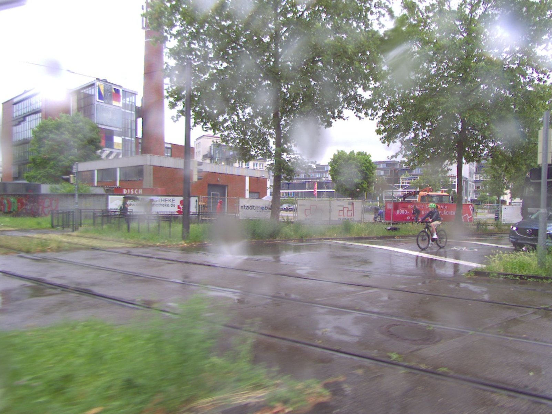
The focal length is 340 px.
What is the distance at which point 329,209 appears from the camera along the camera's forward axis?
25191 millimetres

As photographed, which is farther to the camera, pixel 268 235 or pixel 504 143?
pixel 504 143

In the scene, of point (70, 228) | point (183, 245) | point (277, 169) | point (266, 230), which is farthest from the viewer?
point (70, 228)

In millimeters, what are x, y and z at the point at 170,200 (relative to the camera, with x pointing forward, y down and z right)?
(23783, -406, -7164)

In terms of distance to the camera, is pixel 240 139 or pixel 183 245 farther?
pixel 240 139

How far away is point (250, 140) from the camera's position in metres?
22.8

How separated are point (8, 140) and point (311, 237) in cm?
6717

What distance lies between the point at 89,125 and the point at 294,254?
138ft

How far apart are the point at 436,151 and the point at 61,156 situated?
4251 cm

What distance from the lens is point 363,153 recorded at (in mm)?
48833

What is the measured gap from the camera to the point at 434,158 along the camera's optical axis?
2099 cm

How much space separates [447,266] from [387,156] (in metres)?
15.1

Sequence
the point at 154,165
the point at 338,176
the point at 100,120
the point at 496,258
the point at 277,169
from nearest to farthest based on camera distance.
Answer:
the point at 496,258 < the point at 277,169 < the point at 154,165 < the point at 338,176 < the point at 100,120

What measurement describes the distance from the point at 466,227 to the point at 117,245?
61.9 ft

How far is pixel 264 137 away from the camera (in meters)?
22.2

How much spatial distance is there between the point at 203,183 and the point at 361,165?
75.2ft

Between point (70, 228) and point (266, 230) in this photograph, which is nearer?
point (266, 230)

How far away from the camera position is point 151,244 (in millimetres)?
12514

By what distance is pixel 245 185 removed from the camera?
120ft

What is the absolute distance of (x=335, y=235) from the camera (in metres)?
16.0

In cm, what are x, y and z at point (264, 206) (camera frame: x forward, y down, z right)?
(2461, -4, -82)

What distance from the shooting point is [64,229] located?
54.0 feet

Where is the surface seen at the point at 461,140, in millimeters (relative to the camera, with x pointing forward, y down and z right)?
(22461, -4392, 12740)
